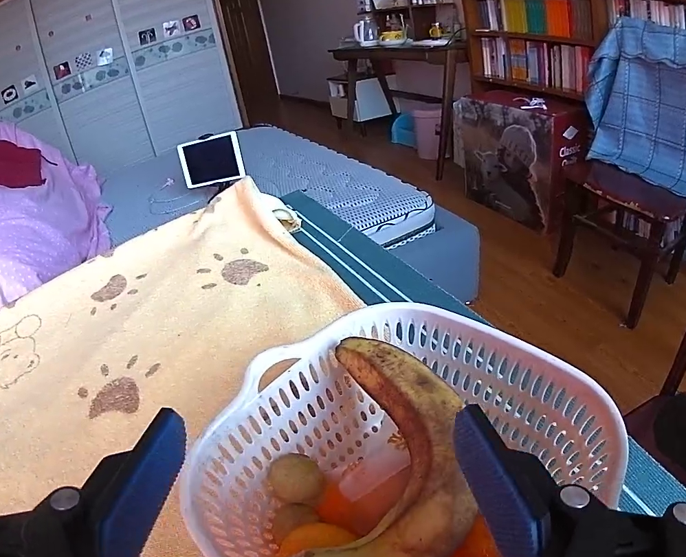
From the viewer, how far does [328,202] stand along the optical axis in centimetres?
127.7

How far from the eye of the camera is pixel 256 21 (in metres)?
4.749

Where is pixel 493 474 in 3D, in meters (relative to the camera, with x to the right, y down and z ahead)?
(0.034, 0.042, 0.081)

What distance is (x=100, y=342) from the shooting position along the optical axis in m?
0.330

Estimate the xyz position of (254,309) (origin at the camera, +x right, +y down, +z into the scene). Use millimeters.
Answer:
(-73, 25, 346)

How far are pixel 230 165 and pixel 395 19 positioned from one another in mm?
2002

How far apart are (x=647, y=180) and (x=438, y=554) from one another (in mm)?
1442

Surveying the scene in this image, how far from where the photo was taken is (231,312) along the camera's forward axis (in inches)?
13.46

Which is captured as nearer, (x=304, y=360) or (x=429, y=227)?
(x=304, y=360)

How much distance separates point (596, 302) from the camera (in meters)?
1.299

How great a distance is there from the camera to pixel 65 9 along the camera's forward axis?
2.378 m

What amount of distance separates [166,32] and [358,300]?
142.96 inches

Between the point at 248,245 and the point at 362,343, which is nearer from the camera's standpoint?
the point at 362,343

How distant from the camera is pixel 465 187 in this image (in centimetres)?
217.3

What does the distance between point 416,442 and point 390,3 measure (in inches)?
124.63

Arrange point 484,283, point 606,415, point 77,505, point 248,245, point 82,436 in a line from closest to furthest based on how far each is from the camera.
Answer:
point 77,505, point 606,415, point 82,436, point 248,245, point 484,283

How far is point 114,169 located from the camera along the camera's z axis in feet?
10.513

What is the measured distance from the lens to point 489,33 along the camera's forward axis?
1.841 meters

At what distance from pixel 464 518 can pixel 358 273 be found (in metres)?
0.274

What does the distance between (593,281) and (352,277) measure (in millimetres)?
1371

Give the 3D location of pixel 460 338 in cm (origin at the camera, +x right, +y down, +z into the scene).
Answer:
(6.3, 3.1, 21.8)

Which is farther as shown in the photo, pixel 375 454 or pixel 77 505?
pixel 375 454

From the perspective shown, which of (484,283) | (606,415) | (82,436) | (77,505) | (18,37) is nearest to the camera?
(77,505)
